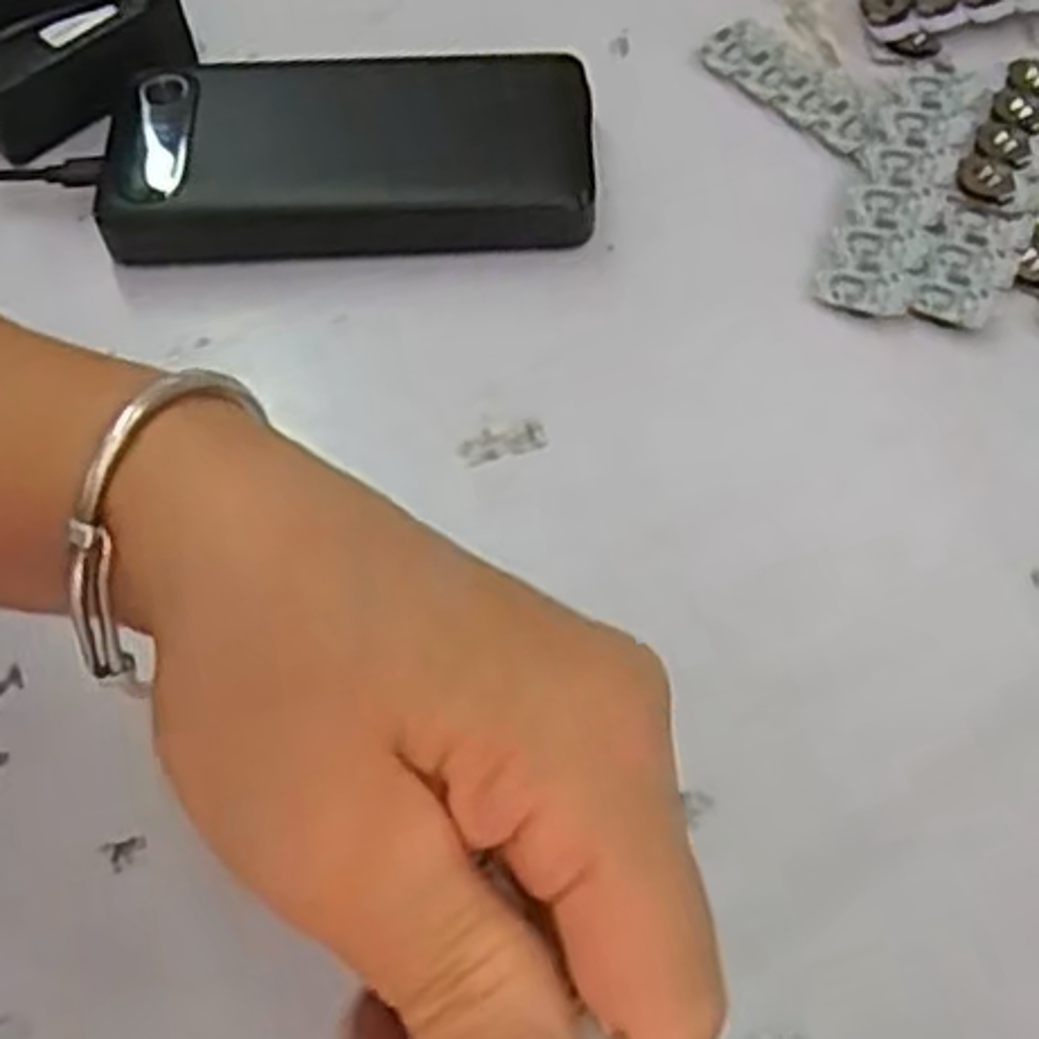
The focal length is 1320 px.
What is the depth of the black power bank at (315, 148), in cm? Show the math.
Edge pixels: (100, 170), (595, 148)
True size ≈ 16.4 cm
Size in pixels = √((595 − 100)² + (170 − 148)²) = 495 px
Depth = focal length × true size ÷ size in pixels = 1320 × 16.4 ÷ 495 = 43.7 cm
